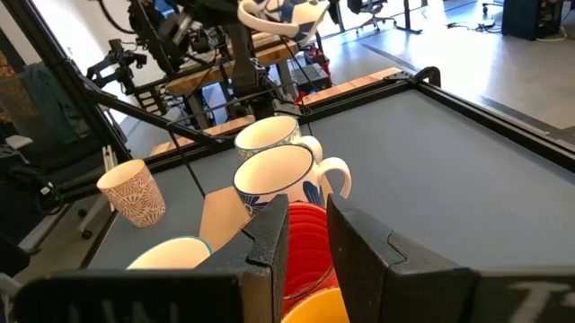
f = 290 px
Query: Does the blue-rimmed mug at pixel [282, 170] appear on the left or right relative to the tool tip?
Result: left
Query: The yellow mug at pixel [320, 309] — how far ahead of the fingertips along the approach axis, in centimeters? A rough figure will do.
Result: approximately 4 cm
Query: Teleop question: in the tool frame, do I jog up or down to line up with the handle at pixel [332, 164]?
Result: down
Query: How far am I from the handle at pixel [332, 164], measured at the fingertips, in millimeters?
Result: approximately 190 mm
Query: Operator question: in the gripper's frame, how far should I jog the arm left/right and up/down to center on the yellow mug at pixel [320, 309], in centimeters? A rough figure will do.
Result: right by 1 cm, down by 9 cm
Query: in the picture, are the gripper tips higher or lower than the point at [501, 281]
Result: higher
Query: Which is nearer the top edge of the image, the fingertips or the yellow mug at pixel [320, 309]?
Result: the fingertips
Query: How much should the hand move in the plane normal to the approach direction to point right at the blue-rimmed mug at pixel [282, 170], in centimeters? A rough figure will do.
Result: left by 2 cm, down by 7 cm
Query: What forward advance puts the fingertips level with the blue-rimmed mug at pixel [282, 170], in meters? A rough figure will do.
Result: approximately 0.19 m
